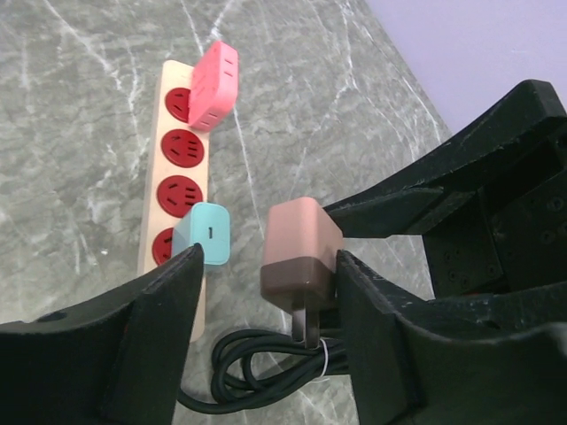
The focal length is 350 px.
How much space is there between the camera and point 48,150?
0.868 feet

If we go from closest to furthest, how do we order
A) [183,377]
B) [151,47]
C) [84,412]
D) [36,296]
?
[84,412] → [36,296] → [183,377] → [151,47]

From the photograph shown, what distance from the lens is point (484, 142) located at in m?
0.14

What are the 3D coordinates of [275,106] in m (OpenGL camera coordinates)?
(-0.008, 0.128, -0.409)

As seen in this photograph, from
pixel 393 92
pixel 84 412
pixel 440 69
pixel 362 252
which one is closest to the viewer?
pixel 84 412

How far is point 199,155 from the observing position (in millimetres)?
297

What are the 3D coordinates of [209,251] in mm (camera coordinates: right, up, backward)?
(-47, -23, -225)

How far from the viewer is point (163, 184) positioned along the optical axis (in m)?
0.27

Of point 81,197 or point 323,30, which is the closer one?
point 81,197

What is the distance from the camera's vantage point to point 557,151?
5.07 inches

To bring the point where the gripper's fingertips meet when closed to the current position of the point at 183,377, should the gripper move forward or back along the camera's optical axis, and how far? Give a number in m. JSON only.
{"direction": "forward", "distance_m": 0.109}

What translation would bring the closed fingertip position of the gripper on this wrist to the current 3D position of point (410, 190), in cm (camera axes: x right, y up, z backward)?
(6.2, 2.8, -0.3)

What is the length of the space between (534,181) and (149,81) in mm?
322

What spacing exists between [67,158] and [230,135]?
0.15m

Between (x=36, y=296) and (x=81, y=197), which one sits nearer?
(x=36, y=296)

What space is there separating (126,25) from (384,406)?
393 millimetres

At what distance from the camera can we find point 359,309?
0.10 meters

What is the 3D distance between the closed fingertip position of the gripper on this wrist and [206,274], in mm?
161

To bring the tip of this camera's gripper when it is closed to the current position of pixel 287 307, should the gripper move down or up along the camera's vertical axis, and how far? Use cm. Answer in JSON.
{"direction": "down", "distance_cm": 2.2}

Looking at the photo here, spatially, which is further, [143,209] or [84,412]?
[143,209]

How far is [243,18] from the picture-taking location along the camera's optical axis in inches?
17.12

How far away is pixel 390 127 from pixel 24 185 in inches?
17.96

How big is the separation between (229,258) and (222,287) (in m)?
0.03

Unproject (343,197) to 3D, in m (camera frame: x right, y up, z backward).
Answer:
(0.073, 0.020, -0.414)

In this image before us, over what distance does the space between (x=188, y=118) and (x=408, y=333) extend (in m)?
0.28

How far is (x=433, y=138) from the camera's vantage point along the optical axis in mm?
577

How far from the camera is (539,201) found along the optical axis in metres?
0.13
